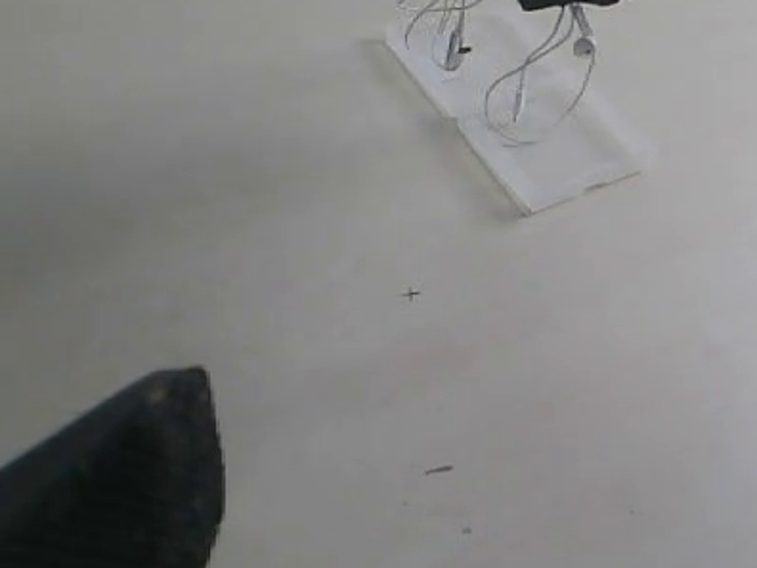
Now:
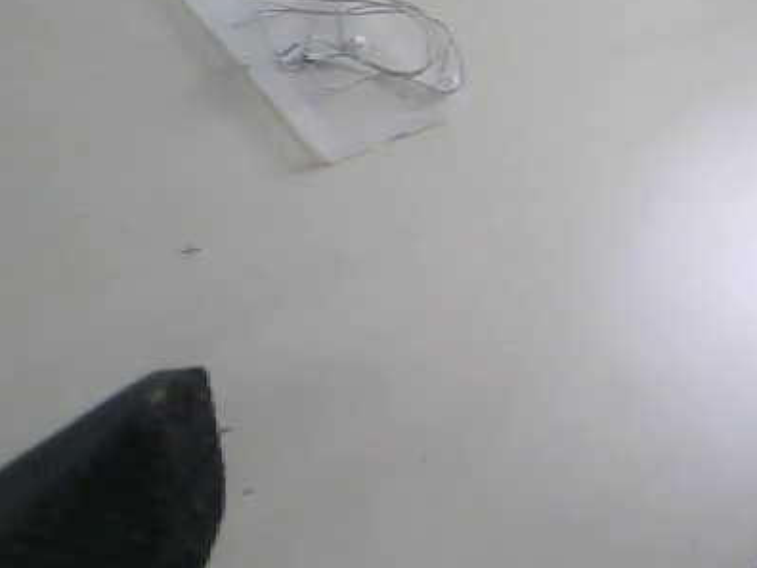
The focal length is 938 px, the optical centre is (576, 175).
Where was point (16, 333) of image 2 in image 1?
[261, 368]
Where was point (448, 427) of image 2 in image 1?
[648, 479]
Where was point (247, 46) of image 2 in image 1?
[456, 101]
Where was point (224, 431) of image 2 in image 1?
[440, 469]
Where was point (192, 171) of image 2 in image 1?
[409, 219]
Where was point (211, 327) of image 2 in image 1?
[427, 369]
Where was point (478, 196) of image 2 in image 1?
[672, 246]
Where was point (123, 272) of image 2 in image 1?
[350, 313]
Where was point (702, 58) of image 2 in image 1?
out of view
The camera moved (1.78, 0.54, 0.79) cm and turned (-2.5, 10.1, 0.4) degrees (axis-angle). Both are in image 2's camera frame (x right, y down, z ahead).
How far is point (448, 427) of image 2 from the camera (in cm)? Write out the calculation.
Same point in image 1: (648, 479)
Lens distortion: small
With the camera's turn undone = (648, 479) rotated by (2.5, -10.1, -0.4) degrees = (484, 435)
Disparity in x = 484 - 448 = 36 px
Pixels from centre = 484 - 576 = -92 px
Depth = (focal length × move right - pixels from centre × move ahead) / disparity = (938 × 1.78 - (-92) × 0.79) / 36 = (1669.64 - (-72.68)) / 36 = 1742.32 / 36 = 48.4 cm
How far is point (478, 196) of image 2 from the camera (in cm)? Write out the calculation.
Same point in image 1: (672, 246)
Lens distortion: small
With the camera's turn undone = (672, 246) rotated by (2.5, -10.1, -0.4) degrees = (506, 205)
Disparity in x = 506 - 478 = 28 px
Pixels from centre = 506 - 576 = -70 px
Depth = (focal length × move right - pixels from centre × move ahead) / disparity = (938 × 1.78 - (-70) × 0.79) / 28 = (1669.64 - (-55.3)) / 28 = 1724.94 / 28 = 61.6 cm
